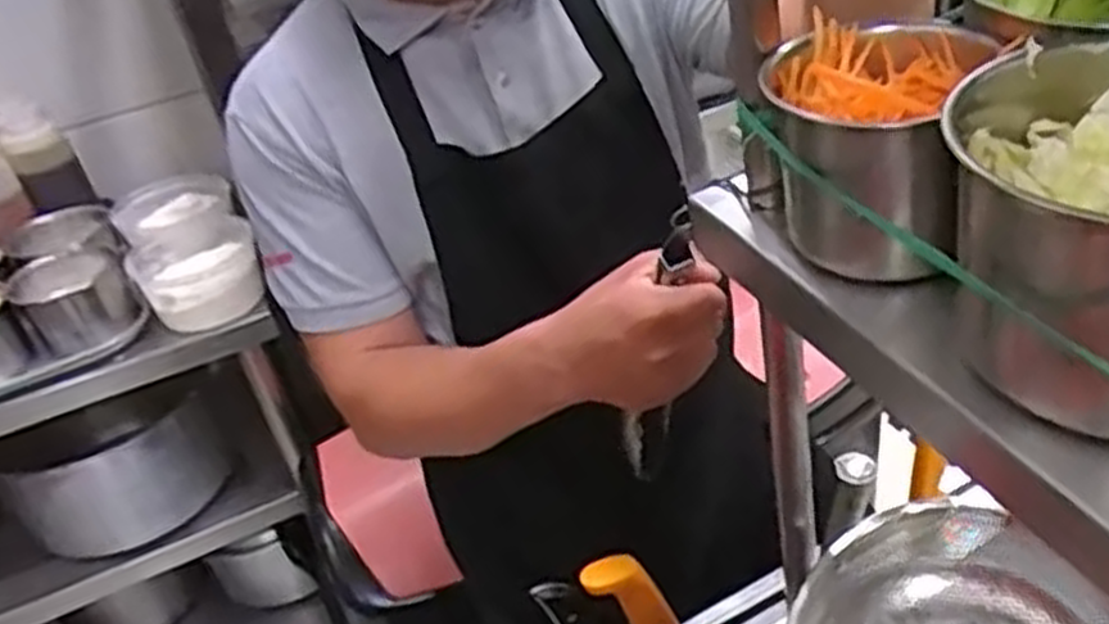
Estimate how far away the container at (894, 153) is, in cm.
50.1
